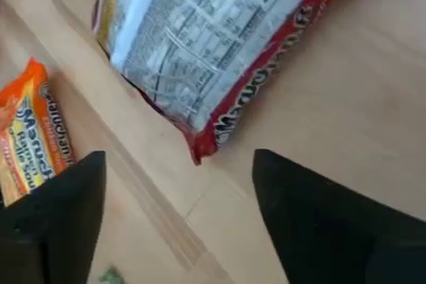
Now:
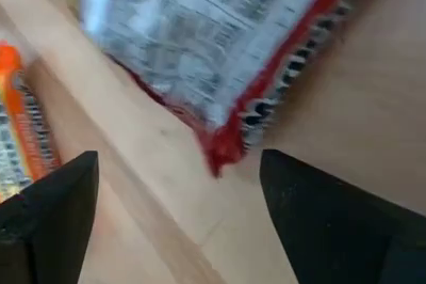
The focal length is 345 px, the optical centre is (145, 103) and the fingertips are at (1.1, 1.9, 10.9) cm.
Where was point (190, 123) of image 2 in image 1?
[180, 128]
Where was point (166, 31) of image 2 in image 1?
[168, 70]
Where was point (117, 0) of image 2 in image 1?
[137, 46]
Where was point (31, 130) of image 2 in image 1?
[53, 130]
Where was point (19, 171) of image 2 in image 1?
[43, 163]
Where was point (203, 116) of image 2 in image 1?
[190, 124]
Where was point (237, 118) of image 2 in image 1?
[212, 126]
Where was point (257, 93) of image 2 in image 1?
[223, 111]
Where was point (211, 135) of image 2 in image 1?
[194, 136]
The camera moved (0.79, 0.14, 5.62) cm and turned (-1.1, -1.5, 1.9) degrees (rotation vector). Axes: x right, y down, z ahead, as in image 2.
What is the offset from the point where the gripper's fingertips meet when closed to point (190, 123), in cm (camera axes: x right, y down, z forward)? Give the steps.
Match in image 1: (180, 128)
Lens distortion: small
Without the rotation = (180, 128) rotated by (1.1, 1.5, -1.9) degrees = (190, 120)
Shift in y = 120 - 123 = -3 px, too small to triangulate
Depth by eye ≈ 11.2 cm
Right of the camera = (x - centre x) × depth / focal length = (190 - 145) × 11.2 / 345 = 1.5 cm
Down from the camera = (y - centre y) × depth / focal length = (123 - 103) × 11.2 / 345 = 0.6 cm
From the fingertips = (right, down, depth) - fingertips = (1.5, 0.6, 11.2) - (1.1, 1.9, 10.9) = (0.4, -1.3, 0.3) cm
Would the fingertips close on that exact spot? maybe
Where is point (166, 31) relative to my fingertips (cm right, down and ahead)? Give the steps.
Match in image 1: (168, 70)
Lens distortion: small
Without the rotation = (168, 70) rotated by (1.1, 1.5, -1.9) degrees = (176, 62)
Shift in y = 62 - 31 = 31 px
Pixels from centre = 62 - 103 = -41 px
Depth = (focal length × move down - pixels from centre × move ahead) / shift = (345 × 0.14 - (-41) × 5.62) / 31 = (48.3 - (-230.42)) / 31 = 278.72 / 31 = 9.0 cm
Right of the camera = (x - centre x) × depth / focal length = (166 - 145) × 9.0 / 345 = 0.5 cm
Down from the camera = (y - centre y) × depth / focal length = (31 - 103) × 9.0 / 345 = -1.9 cm
From the fingertips = (right, down, depth) - fingertips = (0.5, -1.9, 9.0) - (1.1, 1.9, 10.9) = (-0.6, -3.8, -1.9) cm
Would the fingertips close on that exact spot? no
